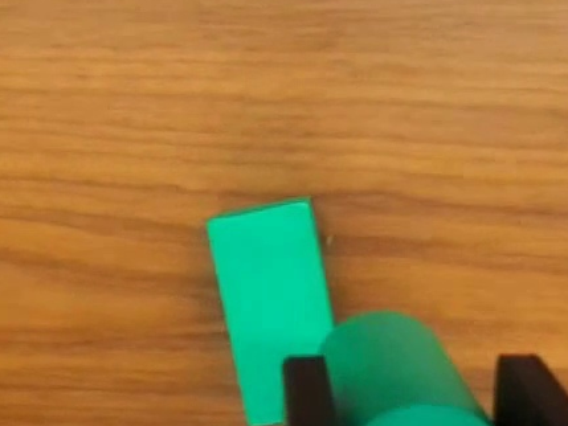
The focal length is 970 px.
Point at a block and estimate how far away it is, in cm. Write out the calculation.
Position in the image: (265, 240)
Opposite edges: (227, 324), (330, 303)
Apparent size = √((330 − 227)² + (324 − 303)²) = 105 px
Physical size ≈ 2.9 cm
Distance = focal length × physical size ÷ apparent size = 970 × 2.9 ÷ 105 = 26.8 cm
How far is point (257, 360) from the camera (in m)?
0.269
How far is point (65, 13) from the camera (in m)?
0.285
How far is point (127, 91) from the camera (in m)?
0.287
